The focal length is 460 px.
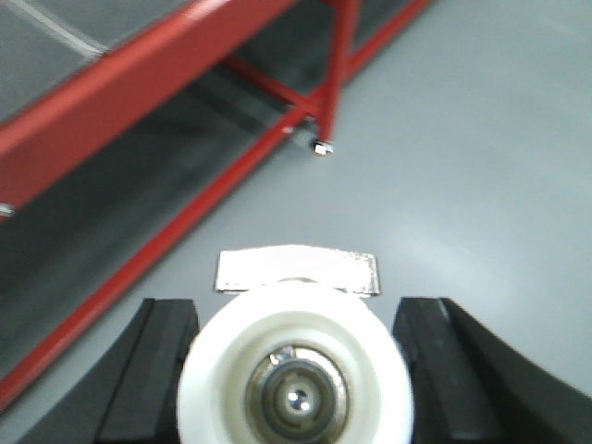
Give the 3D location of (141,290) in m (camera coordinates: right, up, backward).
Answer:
(-0.391, -0.214, -1.171)

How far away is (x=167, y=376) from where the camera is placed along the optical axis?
97mm

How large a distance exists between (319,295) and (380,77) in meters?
1.700

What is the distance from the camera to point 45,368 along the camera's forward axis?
44.95 inches

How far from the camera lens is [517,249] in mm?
1263

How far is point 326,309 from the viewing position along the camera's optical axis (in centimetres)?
11.0

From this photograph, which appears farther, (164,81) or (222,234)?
(222,234)

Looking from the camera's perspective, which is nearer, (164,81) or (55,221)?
(164,81)

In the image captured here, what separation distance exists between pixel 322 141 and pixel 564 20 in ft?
4.242

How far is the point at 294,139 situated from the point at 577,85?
1081 millimetres

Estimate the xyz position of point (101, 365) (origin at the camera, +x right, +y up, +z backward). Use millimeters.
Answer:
(-44, -36, -104)

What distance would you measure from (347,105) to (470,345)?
1563 millimetres

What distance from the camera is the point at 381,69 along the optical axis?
1.732m

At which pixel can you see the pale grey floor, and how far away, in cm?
(481, 166), 144.6 cm

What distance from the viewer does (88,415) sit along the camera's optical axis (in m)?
0.084

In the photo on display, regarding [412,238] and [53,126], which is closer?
[53,126]

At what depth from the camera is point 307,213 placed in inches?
52.53

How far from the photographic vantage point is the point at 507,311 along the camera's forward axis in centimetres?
115.6
